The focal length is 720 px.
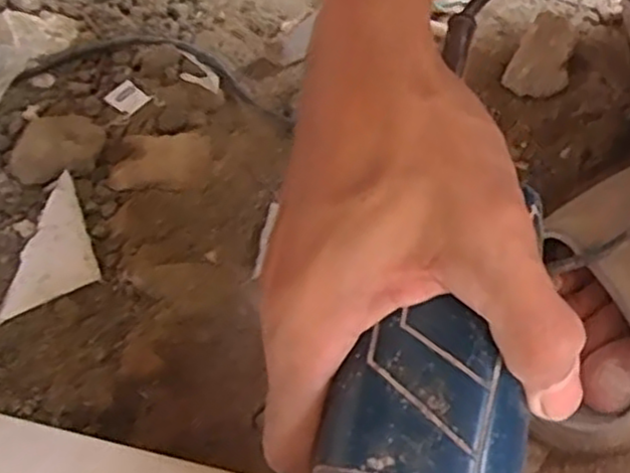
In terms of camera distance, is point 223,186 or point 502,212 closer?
point 502,212

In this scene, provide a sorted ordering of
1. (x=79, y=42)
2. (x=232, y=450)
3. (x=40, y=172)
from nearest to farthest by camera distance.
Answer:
(x=232, y=450) → (x=40, y=172) → (x=79, y=42)

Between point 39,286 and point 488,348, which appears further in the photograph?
point 39,286

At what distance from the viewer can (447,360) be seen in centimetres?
21.0

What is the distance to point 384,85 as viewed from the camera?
0.710 ft

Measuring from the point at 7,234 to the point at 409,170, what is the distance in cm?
30.7

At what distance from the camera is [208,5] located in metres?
0.567

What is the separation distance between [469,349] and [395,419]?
0.030 meters

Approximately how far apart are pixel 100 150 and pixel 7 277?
103 millimetres

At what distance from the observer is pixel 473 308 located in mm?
207

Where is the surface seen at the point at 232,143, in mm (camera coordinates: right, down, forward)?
(-55, -62, 489)

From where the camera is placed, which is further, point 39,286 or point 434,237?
point 39,286

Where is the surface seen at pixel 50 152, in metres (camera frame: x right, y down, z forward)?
(-0.165, -0.052, 0.463)

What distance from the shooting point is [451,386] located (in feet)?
0.676

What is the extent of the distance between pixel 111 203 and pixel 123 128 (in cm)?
6.8

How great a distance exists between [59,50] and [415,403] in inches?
17.37

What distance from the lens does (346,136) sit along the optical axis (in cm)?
21.9

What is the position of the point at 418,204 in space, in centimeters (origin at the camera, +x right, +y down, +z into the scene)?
(3.0, -0.9, 20.9)

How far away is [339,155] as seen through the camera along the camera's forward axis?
218mm

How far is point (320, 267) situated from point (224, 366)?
201 mm

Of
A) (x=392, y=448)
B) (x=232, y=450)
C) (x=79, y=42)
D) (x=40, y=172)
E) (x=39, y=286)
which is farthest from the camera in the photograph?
(x=79, y=42)

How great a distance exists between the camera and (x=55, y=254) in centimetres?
42.4

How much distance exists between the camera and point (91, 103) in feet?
1.682
